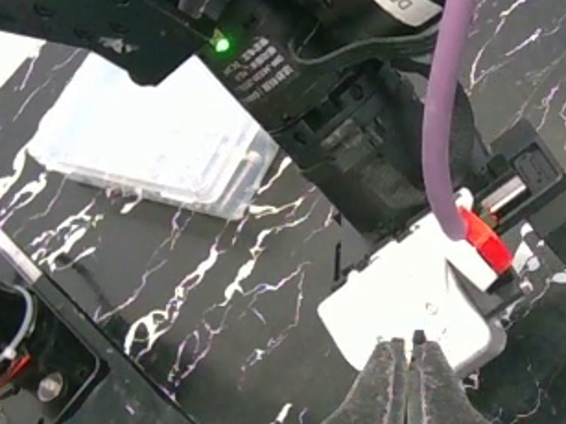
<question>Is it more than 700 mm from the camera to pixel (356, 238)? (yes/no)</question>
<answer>no</answer>
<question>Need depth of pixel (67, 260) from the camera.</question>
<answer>From the viewpoint of this photo, pixel (67, 260) is 63.2 cm away.</answer>
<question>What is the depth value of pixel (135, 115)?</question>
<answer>In camera coordinates, pixel (135, 115) has a depth of 60.7 cm.</answer>
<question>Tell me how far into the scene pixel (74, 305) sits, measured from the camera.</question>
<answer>Along the camera's viewing axis, pixel (74, 305) is 60.2 cm out.</answer>
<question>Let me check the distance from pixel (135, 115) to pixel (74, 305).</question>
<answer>Between pixel (135, 115) and pixel (74, 305), the distance is 14.3 cm.</answer>
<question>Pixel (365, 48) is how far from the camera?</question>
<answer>Looking through the camera, pixel (365, 48) is about 28.1 cm away.</answer>
